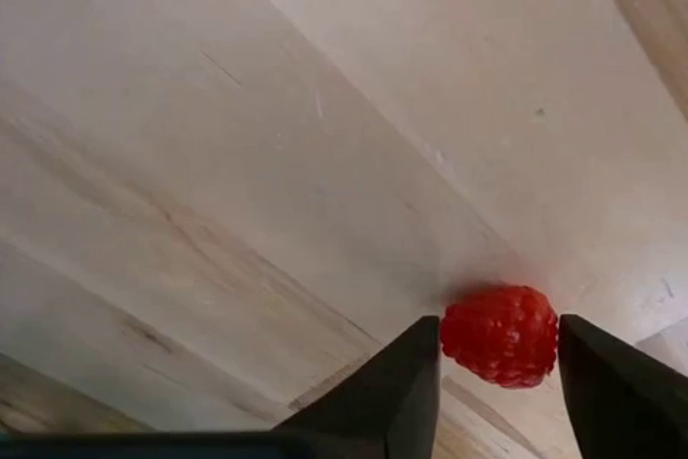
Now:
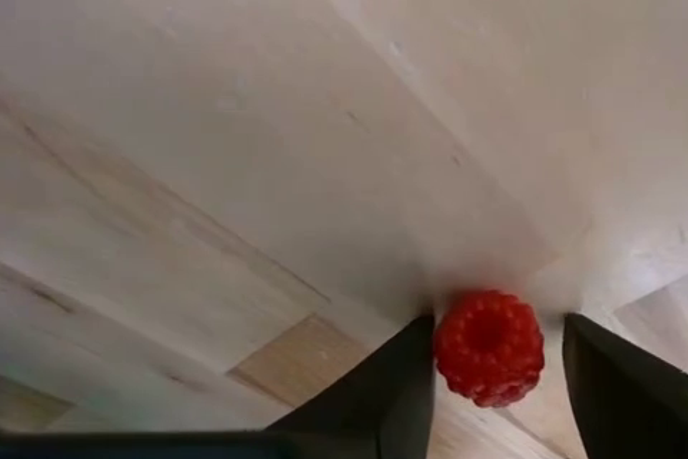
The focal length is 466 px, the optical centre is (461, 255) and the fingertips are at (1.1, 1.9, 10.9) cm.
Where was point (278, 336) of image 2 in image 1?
[334, 373]
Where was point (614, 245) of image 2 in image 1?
[615, 298]
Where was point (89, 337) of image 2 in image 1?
[181, 372]
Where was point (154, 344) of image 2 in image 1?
[231, 379]
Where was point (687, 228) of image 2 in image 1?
[673, 284]
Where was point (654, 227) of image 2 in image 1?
[645, 283]
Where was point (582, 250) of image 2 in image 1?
[589, 301]
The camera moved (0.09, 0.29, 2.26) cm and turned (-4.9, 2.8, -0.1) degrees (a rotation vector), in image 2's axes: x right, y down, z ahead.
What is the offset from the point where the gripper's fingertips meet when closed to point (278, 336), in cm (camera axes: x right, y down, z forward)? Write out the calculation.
Match in image 1: (334, 373)
Lens distortion: small
Without the rotation = (334, 373) rotated by (4.9, -2.8, 0.1) degrees = (312, 333)
Shift in x = 312 - 278 = 34 px
Pixels from centre = 312 - 461 = -149 px
Depth = (focal length * move right - pixels from centre * move ahead) / shift = (466 * 0.09 - (-149) * 2.26) / 34 = (41.94 - (-336.74)) / 34 = 378.68 / 34 = 11.1 cm
Right of the camera = (x - centre x) * depth / focal length = (278 - 461) * 11.1 / 466 = -4.4 cm
Down from the camera = (y - centre y) * depth / focal length = (336 - 255) * 11.1 / 466 = 1.9 cm
Offset = (right, down, depth) - fingertips = (-4.4, 1.9, 11.1) - (1.1, 1.9, 10.9) = (-5.5, 0.0, 0.2) cm
Is that point where the fingertips would close? no
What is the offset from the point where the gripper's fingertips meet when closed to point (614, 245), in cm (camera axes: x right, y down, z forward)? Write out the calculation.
Match in image 1: (615, 298)
Lens distortion: small
Without the rotation = (615, 298) rotated by (4.9, -2.8, 0.1) degrees = (589, 258)
Shift in x = 589 - 614 = -25 px
Pixels from centre = 589 - 461 = 128 px
Depth = (focal length * move right - pixels from centre * move ahead) / shift = (466 * 0.09 - 128 * 2.26) / (-25) = (41.94 - 289.28) / (-25) = -247.34 / (-25) = 9.9 cm
Right of the camera = (x - centre x) * depth / focal length = (614 - 461) * 9.9 / 466 = 3.3 cm
Down from the camera = (y - centre y) * depth / focal length = (245 - 255) * 9.9 / 466 = -0.2 cm
Offset = (right, down, depth) - fingertips = (3.3, -0.2, 9.9) - (1.1, 1.9, 10.9) = (2.2, -2.1, -1.0) cm
Is that point where the fingertips would close? no
